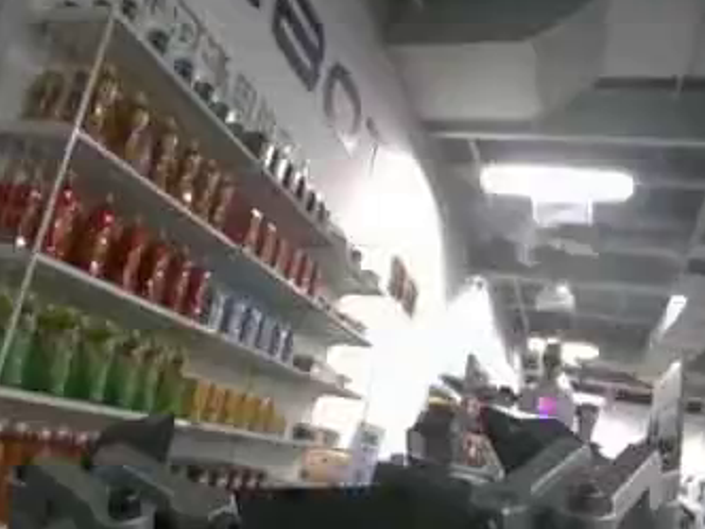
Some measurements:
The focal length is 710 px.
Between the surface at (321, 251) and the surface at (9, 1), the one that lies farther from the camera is the surface at (321, 251).
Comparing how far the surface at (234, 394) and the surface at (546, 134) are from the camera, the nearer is the surface at (234, 394).
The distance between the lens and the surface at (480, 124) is 19 ft.
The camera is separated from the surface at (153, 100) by 7 ft.
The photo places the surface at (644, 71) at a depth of 18 ft.
